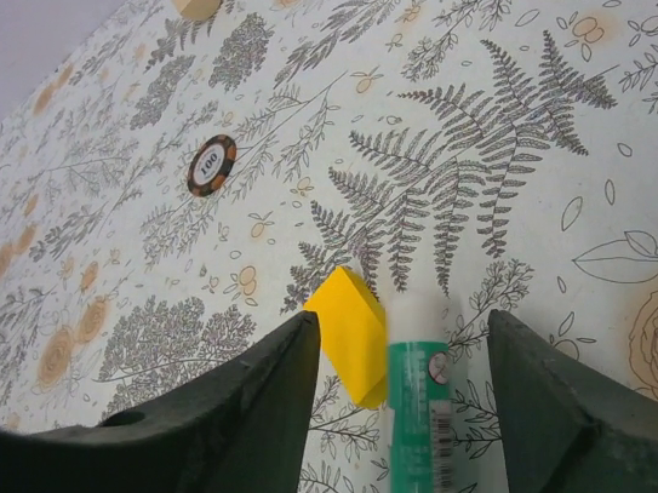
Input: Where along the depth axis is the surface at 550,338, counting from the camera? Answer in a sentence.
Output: The surface at 550,338 has a depth from the camera of 0.152 m.
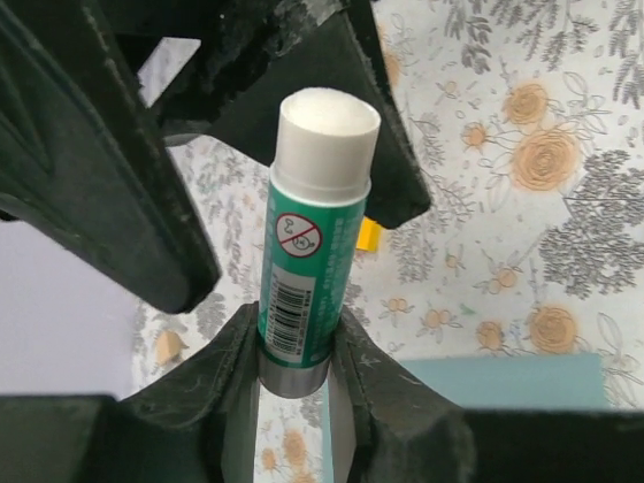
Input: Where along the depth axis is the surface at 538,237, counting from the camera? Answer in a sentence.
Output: The surface at 538,237 has a depth from the camera of 0.311 m.
